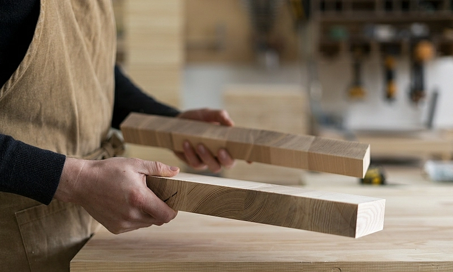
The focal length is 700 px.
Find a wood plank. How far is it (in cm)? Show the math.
Position in the image: (251, 143)
Endpoints: (120, 126), (368, 160)
Apparent size = √((368 - 120)² + (160 - 126)²) = 250 px
Actual size ≈ 42.0 cm
Depth = focal length · actual size / apparent size = 700 · 42.0 / 250 = 117.6 cm
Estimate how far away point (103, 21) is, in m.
1.156
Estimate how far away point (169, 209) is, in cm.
99.1
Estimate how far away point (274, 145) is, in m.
1.140
